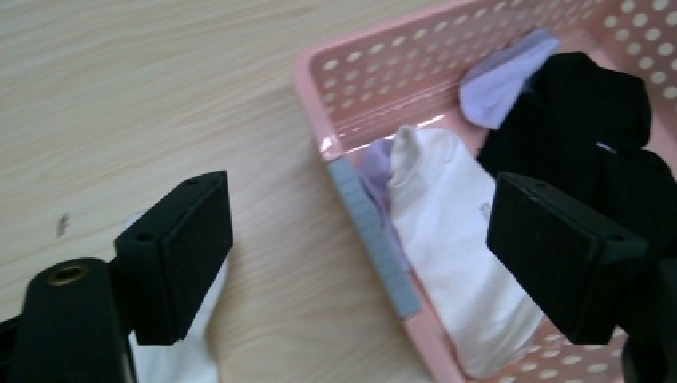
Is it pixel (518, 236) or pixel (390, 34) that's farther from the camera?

pixel (390, 34)

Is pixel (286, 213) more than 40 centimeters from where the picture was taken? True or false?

false

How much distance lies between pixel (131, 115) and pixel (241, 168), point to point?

~9.5 centimeters

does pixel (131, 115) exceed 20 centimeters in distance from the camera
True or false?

true

